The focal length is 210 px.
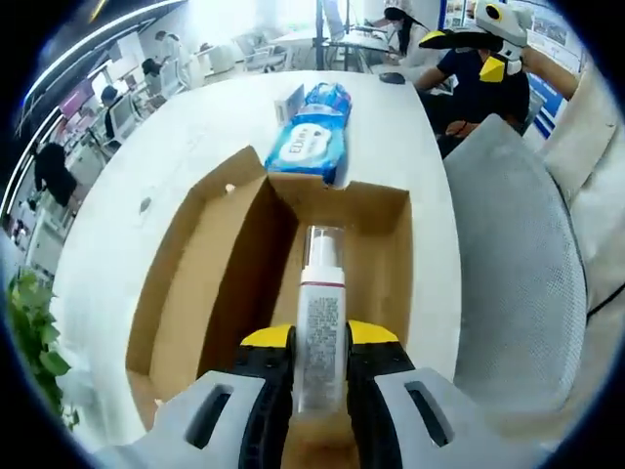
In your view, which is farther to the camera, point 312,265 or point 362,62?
point 362,62

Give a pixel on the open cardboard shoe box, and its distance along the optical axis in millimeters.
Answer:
(244,283), 189 millimeters

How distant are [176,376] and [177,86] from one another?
124.73 inches

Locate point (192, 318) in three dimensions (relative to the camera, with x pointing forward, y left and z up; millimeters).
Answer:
(156, 120, -81)

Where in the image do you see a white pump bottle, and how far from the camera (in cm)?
(319,327), 10.3 cm

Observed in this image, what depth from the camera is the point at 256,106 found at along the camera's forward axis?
47.7 centimetres

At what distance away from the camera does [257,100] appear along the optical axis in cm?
50.3

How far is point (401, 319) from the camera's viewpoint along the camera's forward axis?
146mm

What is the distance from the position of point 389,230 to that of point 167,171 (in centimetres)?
48.7

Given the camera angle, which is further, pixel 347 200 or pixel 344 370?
pixel 347 200

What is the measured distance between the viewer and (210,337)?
0.139m

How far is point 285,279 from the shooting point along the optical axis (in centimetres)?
24.5

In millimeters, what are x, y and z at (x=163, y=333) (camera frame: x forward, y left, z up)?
(180, 197, -127)

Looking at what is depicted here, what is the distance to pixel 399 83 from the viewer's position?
1.788ft

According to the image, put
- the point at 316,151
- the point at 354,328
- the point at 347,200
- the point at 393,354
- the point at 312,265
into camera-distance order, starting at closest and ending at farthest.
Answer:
the point at 393,354 < the point at 354,328 < the point at 312,265 < the point at 347,200 < the point at 316,151

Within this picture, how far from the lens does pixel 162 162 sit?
15.67 inches

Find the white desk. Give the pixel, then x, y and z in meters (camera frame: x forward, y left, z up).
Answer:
[176,147], at (0.425, 0.391, 0.233)

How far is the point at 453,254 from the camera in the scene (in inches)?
9.85

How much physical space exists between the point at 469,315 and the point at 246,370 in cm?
29.8

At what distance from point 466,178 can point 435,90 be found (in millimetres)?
1075
